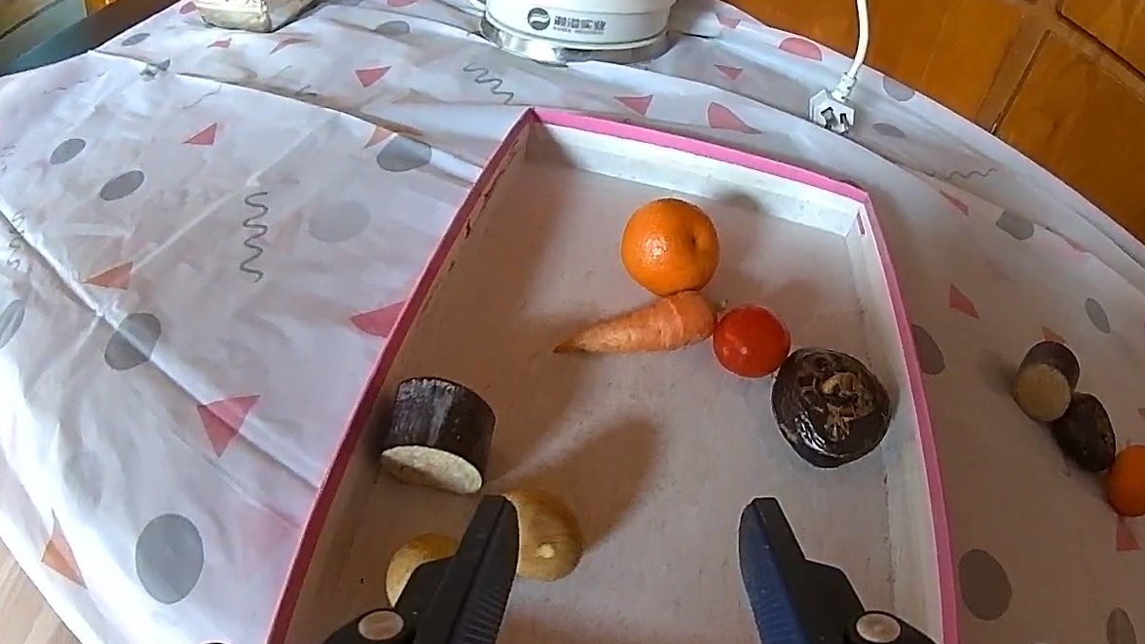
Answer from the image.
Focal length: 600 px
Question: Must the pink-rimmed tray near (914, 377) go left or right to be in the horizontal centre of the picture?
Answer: Left

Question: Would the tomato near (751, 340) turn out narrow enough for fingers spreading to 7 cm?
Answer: Yep

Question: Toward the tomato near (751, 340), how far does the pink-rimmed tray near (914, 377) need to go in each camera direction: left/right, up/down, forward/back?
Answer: 6.6 cm to the left, then 1.4 cm up, then 0.5 cm forward

